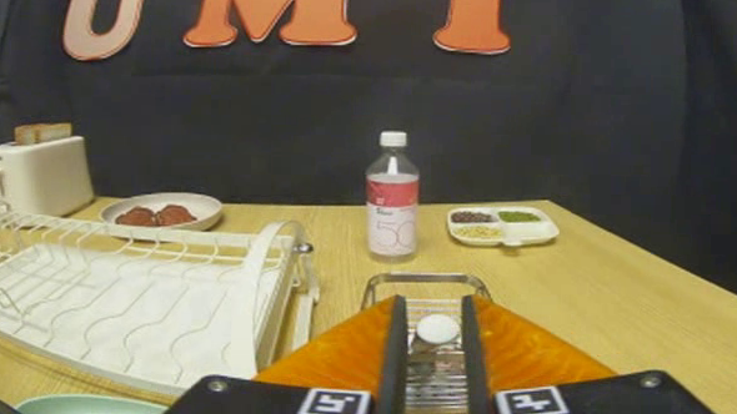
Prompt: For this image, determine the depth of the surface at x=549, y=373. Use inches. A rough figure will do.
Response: About 4 in.

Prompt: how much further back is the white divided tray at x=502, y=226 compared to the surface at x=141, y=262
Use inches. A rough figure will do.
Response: About 5 in.

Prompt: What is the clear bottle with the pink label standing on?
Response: The wooden table

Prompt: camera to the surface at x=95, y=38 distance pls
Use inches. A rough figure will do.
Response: About 25 in.

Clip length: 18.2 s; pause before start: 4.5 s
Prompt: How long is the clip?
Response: The clip is 18.2 s long.

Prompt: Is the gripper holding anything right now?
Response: I can't tell for sure, but a metal object and a round white piece are visible between its jaws.

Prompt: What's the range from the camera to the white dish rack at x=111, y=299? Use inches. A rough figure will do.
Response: About 14 in.

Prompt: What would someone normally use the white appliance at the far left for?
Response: It is normally used for toasting slices of bread.

